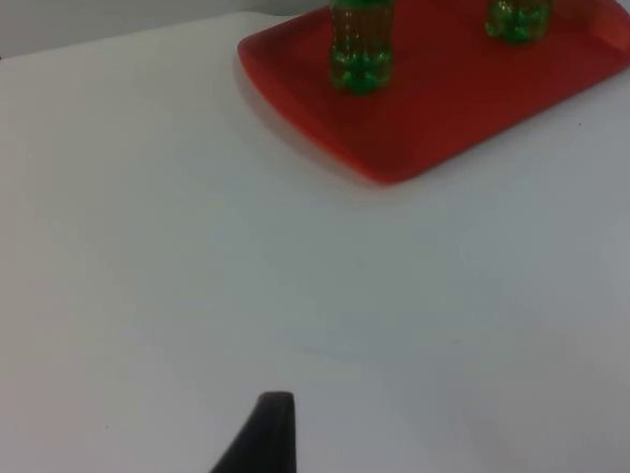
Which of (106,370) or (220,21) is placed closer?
(106,370)

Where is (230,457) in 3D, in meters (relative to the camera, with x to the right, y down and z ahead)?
(-0.012, 0.031, 0.091)

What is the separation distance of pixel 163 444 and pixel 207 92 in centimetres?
36.6

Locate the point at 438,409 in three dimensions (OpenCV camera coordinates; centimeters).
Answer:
(8.0, 11.3, 42.7)

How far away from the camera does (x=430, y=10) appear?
0.740 metres

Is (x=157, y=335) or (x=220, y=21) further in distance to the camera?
(x=220, y=21)

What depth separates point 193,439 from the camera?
416 millimetres

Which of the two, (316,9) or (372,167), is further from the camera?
(316,9)

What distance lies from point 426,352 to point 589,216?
7.63 inches

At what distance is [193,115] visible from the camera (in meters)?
0.632

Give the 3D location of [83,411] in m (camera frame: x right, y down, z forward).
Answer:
(-0.151, 0.114, 0.430)

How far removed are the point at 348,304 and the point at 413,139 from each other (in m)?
0.188

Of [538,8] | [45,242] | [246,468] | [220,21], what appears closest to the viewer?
[246,468]

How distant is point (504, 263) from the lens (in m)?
0.508

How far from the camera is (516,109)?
621 mm

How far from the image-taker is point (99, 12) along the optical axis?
0.694m

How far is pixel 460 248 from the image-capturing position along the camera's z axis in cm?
51.8

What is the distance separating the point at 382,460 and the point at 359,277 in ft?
0.472

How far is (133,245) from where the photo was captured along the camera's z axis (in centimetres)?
52.5

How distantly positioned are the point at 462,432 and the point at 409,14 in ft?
1.601

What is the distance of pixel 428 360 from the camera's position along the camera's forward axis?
0.451m

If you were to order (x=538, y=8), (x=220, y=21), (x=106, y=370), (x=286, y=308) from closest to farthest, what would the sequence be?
(x=106, y=370)
(x=286, y=308)
(x=538, y=8)
(x=220, y=21)

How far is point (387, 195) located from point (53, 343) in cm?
28.5
